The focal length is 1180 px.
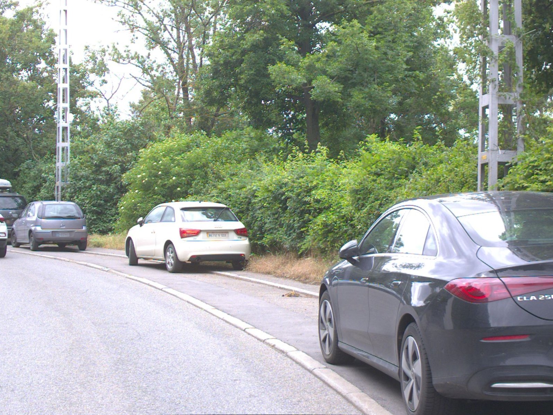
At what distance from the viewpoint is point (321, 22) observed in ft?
96.5

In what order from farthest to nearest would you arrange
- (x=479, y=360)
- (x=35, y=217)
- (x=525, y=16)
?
(x=35, y=217) → (x=525, y=16) → (x=479, y=360)

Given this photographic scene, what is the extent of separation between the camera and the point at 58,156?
134 feet

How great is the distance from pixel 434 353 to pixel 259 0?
2233 centimetres

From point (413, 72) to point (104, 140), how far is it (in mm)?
15558

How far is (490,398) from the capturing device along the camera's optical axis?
6724 millimetres

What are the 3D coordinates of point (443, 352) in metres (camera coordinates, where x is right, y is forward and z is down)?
(0.99, 7.03, 0.85)

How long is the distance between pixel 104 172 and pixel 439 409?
104ft

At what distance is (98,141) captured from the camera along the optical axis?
41899 mm

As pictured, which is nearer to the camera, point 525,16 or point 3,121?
point 525,16

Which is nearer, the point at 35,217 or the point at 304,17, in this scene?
the point at 304,17

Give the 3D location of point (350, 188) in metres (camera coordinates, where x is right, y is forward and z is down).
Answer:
(1.26, 20.00, -0.31)

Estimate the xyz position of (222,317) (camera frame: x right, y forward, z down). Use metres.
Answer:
(-0.69, 15.15, 1.40)

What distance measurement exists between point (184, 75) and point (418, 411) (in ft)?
130

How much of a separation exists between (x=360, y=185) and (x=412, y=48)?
1061cm

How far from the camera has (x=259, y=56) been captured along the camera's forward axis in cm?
2825

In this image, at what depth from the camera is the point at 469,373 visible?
6.78 meters

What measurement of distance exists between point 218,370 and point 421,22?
20.2 meters

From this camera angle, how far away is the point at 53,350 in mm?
11794

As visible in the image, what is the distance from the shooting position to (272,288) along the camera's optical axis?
1972 cm

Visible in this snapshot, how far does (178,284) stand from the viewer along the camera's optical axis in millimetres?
20293

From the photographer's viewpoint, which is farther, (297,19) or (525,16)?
(297,19)

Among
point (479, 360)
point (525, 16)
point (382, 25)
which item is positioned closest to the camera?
point (479, 360)
